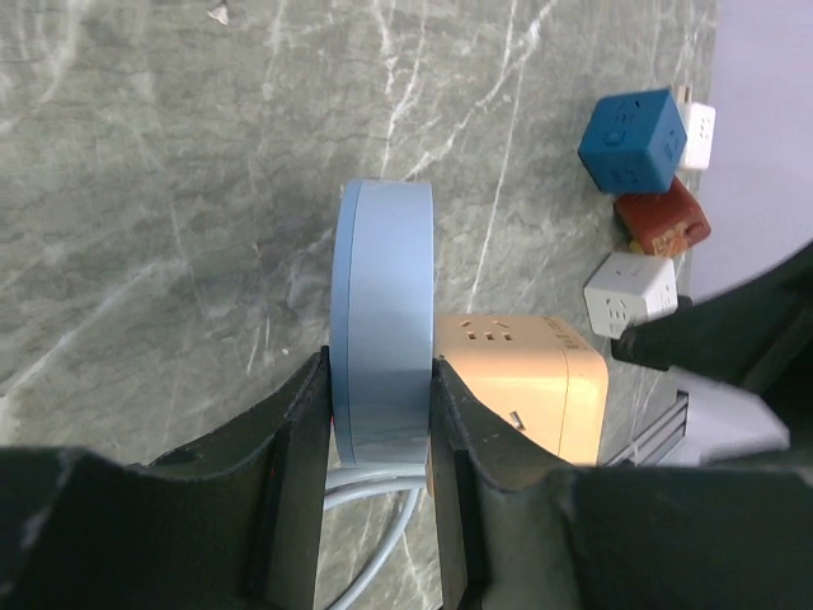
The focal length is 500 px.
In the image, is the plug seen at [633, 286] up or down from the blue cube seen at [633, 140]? Down.
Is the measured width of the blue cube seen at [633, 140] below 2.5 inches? No.
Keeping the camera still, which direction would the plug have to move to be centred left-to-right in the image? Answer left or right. Left.
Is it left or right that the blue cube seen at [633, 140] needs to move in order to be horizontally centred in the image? Left.
